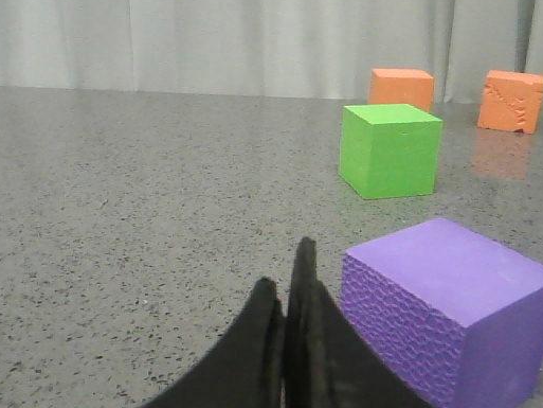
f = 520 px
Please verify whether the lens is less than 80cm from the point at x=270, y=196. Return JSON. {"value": true}
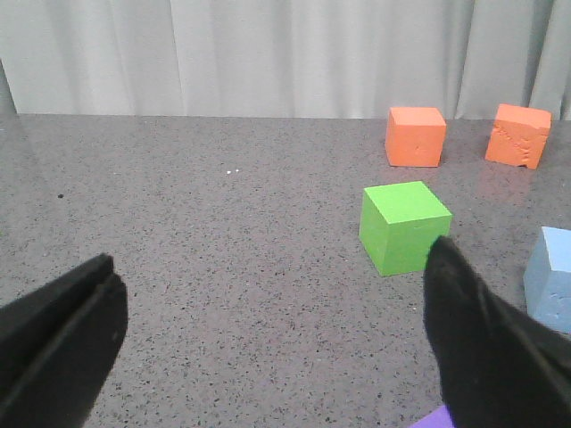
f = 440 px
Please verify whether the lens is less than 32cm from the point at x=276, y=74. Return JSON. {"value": false}
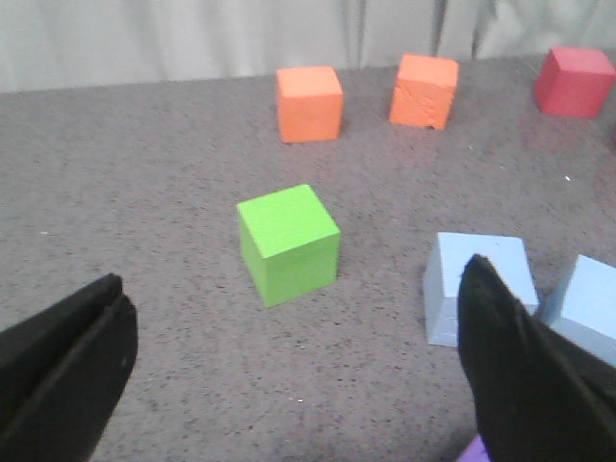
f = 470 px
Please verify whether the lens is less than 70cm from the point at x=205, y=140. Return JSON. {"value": true}
